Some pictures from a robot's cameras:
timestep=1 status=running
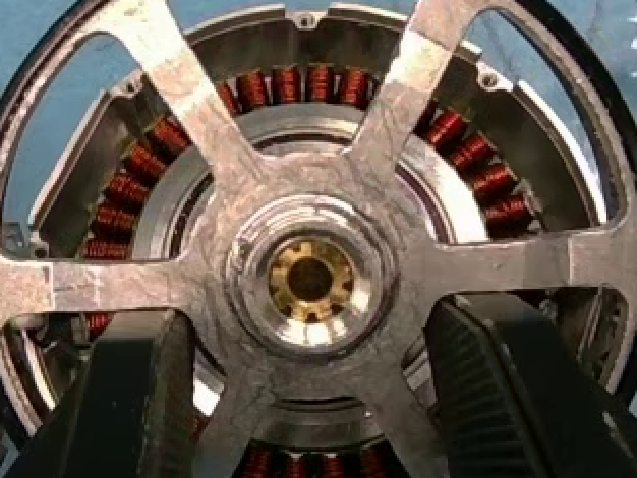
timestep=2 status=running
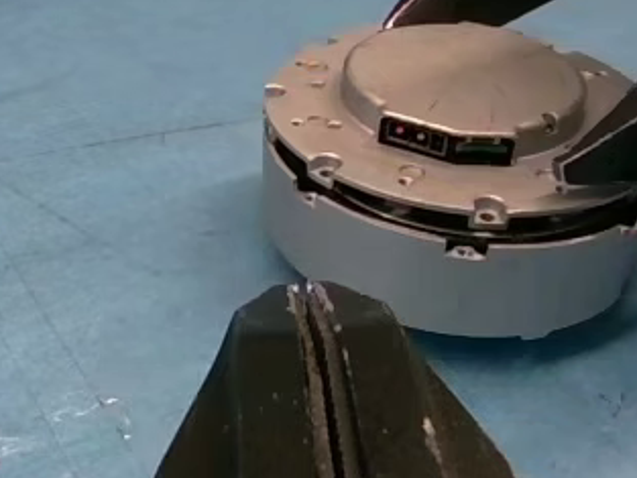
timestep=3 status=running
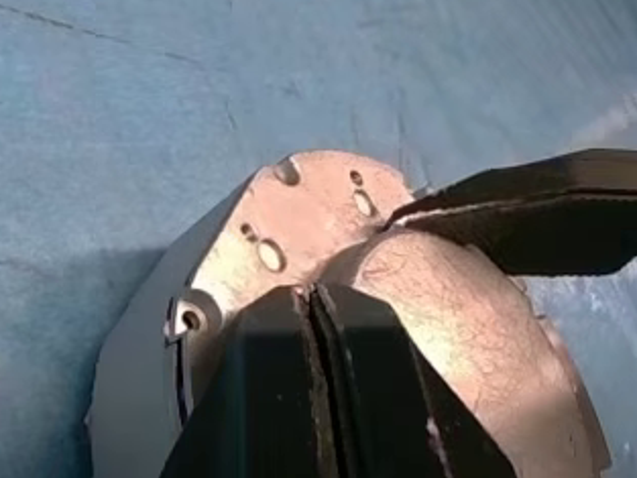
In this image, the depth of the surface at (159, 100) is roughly 17 centimetres.
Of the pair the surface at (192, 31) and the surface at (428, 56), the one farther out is the surface at (428, 56).
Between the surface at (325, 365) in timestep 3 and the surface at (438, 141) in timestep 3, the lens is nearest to the surface at (325, 365) in timestep 3.
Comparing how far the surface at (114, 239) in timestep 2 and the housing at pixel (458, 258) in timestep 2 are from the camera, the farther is the surface at (114, 239) in timestep 2.
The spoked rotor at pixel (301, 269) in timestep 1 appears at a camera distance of 9 centimetres.
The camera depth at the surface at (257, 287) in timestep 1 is 9 centimetres.
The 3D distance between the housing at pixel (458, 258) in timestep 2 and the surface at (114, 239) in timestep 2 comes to 9 centimetres.
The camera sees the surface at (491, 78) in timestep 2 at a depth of 18 centimetres.
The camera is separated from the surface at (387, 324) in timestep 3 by 8 centimetres.
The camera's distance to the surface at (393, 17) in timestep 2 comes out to 20 centimetres.
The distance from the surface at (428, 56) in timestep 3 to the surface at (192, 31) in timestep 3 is 12 centimetres.
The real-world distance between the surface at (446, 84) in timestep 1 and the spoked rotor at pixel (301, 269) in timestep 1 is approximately 3 centimetres.
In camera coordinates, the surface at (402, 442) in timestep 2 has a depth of 7 centimetres.
